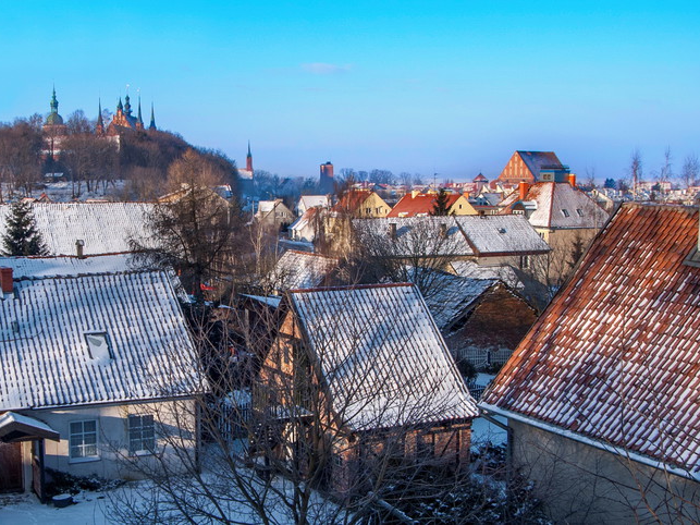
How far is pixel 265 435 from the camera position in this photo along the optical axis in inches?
317

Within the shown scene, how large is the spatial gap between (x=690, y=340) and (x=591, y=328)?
1.62 metres

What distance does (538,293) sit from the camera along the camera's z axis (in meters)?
30.2

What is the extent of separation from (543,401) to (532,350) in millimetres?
1164

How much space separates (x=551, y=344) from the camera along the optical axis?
11765 mm

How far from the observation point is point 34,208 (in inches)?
1663

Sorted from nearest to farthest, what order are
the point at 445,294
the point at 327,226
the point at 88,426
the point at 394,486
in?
1. the point at 394,486
2. the point at 88,426
3. the point at 445,294
4. the point at 327,226

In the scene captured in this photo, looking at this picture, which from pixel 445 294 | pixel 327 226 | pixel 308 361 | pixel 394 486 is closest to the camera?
pixel 394 486

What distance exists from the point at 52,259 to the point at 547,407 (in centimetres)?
2334

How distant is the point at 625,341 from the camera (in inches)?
426

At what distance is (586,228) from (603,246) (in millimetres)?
36456

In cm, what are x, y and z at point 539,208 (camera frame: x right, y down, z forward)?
(1287, -366, 4990)

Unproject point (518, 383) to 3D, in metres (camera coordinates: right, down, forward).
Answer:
(2.67, 1.92, 11.62)

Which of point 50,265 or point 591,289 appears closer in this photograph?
point 591,289

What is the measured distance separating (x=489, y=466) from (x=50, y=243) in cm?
3461

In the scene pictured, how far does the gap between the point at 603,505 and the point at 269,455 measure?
202 inches

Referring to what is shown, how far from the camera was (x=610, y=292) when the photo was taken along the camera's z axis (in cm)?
1166

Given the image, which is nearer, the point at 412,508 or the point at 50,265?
the point at 412,508

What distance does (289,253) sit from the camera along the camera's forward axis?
33.9 metres

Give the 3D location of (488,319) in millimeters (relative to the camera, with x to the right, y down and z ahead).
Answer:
(4572, 1890, 24319)

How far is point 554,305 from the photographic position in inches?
487

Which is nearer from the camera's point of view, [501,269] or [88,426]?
[88,426]

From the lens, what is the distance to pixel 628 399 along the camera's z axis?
32.7ft
